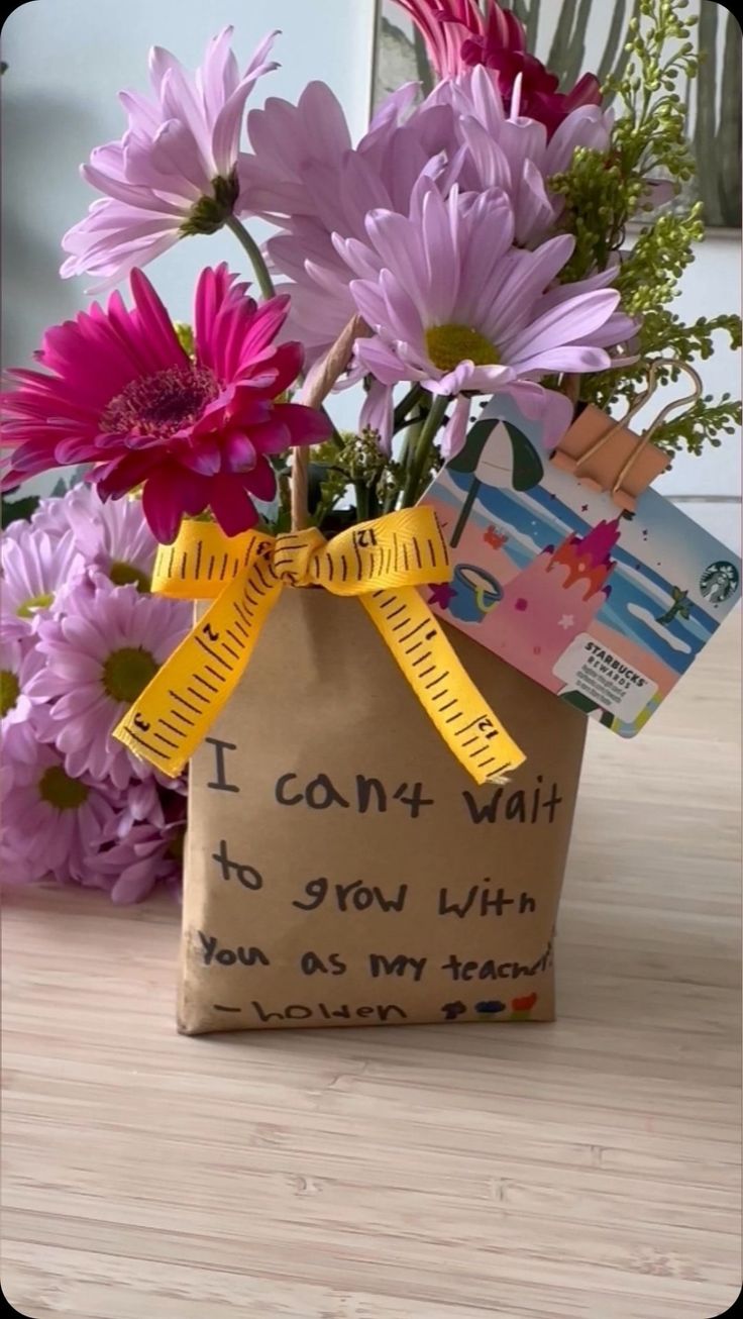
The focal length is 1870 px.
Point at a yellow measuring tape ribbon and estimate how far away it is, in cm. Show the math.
Position in the image: (251, 598)
Endpoints: (153, 590), (445, 637)
Apparent size = √((445 - 153)² + (637 - 590)²) = 296 px
Actual size ≈ 8.4 cm
Distance = focal length · actual size / apparent size = 1870 · 8.4 / 296 = 53.1 cm
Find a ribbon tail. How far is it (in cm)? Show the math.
Position in the image: (201, 673)
Endpoints: (142, 757), (269, 565)
Apparent size = √((269 - 142)² + (757 - 565)²) = 230 px
Actual size ≈ 6.5 cm
Distance = focal length · actual size / apparent size = 1870 · 6.5 / 230 = 52.8 cm
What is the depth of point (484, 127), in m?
0.500
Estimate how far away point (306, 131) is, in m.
0.514
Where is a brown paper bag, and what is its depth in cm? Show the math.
Position in the image: (369, 843)
Endpoints: (357, 602), (357, 1025)
Apparent size = 1025 - 602 = 423 px
Actual size ≈ 12.8 cm
Distance = focal length · actual size / apparent size = 1870 · 12.8 / 423 = 56.6 cm
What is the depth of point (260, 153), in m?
0.515
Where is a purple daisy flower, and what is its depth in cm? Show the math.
Position in the image: (470, 304)
Endpoints: (352, 283), (631, 332)
Apparent size = √((631 - 352)² + (332 - 283)²) = 283 px
Actual size ≈ 7.4 cm
Distance = focal length · actual size / apparent size = 1870 · 7.4 / 283 = 48.9 cm
